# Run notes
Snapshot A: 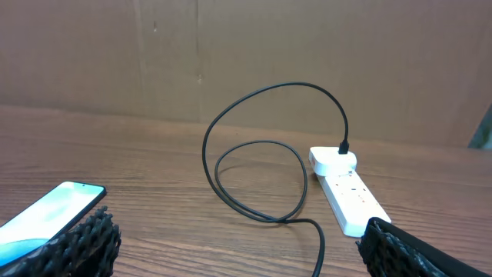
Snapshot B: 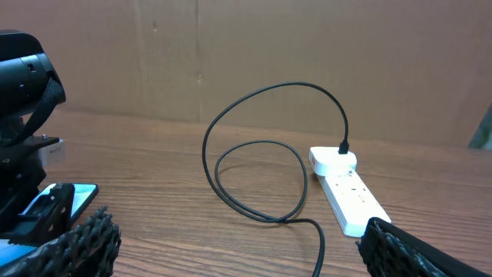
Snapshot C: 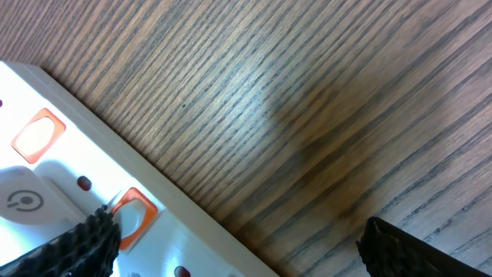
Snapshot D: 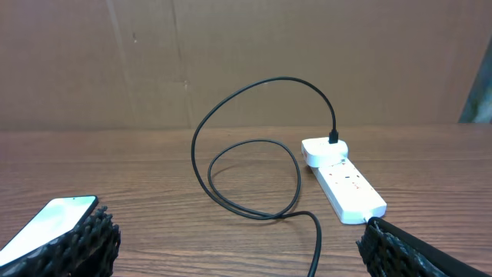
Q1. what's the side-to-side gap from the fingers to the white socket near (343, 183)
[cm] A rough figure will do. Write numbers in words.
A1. Right fifteen centimetres.

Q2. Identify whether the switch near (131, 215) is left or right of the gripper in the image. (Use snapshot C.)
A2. Left.

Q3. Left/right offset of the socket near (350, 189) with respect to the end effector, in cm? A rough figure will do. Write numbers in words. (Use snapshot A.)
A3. Right sixteen centimetres.

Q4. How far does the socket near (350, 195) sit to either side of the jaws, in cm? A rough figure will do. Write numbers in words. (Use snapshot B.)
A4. Right fifteen centimetres.

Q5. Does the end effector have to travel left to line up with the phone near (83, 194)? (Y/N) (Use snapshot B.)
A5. Y.

